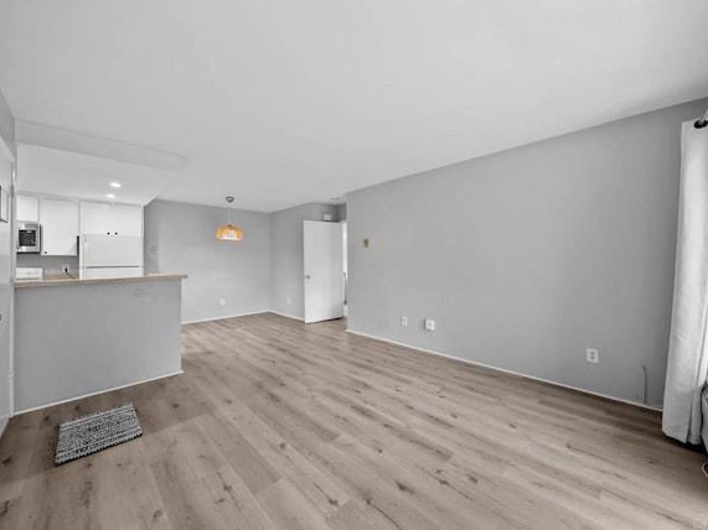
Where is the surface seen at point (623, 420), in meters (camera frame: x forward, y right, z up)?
(2.42, 2.10, -1.22)

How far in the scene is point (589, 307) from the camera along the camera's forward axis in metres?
2.89

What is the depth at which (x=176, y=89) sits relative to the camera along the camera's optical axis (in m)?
2.12

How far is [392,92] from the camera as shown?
7.28 ft

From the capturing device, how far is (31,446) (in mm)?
2007

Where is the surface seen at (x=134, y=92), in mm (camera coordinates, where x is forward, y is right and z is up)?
(2134, -1606, 1261)

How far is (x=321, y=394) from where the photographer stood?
9.31ft

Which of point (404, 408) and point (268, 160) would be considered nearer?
point (404, 408)

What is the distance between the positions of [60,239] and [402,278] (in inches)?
207

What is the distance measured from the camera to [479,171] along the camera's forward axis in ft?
11.9

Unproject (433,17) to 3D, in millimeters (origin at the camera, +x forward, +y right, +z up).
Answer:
(1547, 400, 1263)

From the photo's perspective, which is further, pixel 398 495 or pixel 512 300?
pixel 512 300

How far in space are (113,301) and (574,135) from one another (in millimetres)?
4835

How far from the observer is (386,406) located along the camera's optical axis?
2.62 m

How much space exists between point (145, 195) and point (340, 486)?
479 centimetres

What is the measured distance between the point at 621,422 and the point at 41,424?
455cm

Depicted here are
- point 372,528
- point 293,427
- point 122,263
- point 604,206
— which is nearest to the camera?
point 372,528

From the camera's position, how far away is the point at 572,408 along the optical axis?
263 cm

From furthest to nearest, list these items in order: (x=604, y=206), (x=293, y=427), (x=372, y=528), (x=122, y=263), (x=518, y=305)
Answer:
(x=122, y=263) → (x=518, y=305) → (x=604, y=206) → (x=293, y=427) → (x=372, y=528)

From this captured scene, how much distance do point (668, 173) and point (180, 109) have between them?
13.1 feet

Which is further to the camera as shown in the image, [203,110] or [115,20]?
[203,110]

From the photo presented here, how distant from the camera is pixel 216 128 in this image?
273 centimetres

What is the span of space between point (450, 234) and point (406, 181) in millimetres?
1082
